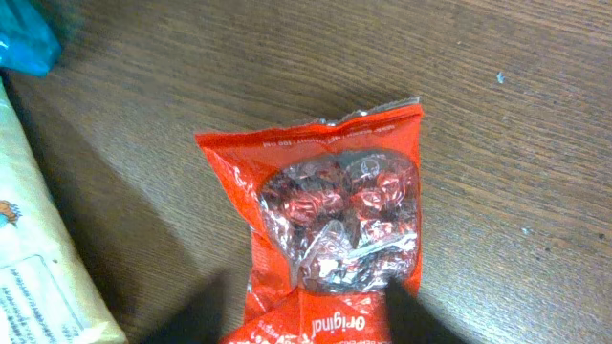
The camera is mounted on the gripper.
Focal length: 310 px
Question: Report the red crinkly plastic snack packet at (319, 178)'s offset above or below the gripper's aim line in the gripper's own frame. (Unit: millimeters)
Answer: 24 millimeters up.

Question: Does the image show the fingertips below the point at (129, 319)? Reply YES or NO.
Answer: NO.

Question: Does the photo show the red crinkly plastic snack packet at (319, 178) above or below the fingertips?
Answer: Above.

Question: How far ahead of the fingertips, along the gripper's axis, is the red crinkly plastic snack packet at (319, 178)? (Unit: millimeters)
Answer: About 26 millimeters.

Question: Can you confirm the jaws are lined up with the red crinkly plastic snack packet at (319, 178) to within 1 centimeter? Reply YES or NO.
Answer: NO.

